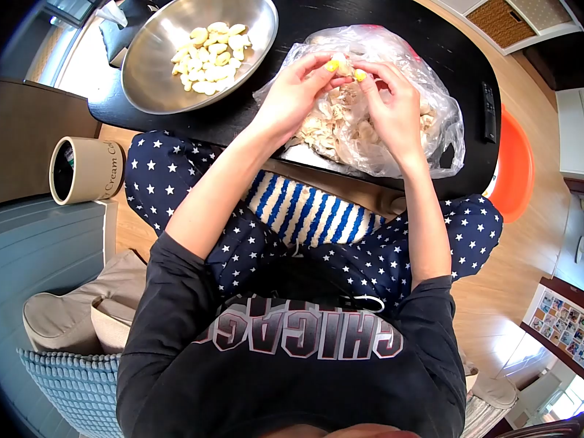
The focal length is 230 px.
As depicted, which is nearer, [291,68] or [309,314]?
[291,68]

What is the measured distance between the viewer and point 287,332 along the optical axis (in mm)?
222

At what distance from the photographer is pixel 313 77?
201mm

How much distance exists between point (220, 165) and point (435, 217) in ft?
0.872

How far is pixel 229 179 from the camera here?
0.239 meters

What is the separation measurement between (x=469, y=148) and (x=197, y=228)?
0.517m

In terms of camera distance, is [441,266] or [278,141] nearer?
[278,141]

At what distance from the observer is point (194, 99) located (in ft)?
1.044

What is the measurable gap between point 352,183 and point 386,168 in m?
0.515

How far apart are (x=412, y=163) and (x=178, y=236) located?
29.4cm

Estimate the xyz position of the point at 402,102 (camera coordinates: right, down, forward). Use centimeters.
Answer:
(11.0, -12.1, 18.7)

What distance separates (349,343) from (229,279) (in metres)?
0.241

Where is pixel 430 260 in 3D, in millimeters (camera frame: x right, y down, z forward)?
(194, 57, 269)

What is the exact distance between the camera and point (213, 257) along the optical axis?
1.100 ft

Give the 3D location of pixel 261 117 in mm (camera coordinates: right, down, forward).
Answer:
(-32, -104, 213)

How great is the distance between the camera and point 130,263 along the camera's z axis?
2.286 ft

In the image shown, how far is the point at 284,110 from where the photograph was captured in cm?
20.4

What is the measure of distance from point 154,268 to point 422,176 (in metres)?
0.353

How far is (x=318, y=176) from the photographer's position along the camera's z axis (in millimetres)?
752

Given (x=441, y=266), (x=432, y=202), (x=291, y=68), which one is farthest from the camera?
(x=441, y=266)

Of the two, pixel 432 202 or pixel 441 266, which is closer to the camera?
pixel 432 202

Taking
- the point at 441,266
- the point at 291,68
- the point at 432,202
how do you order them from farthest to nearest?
1. the point at 441,266
2. the point at 432,202
3. the point at 291,68

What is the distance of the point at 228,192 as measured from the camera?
9.78 inches
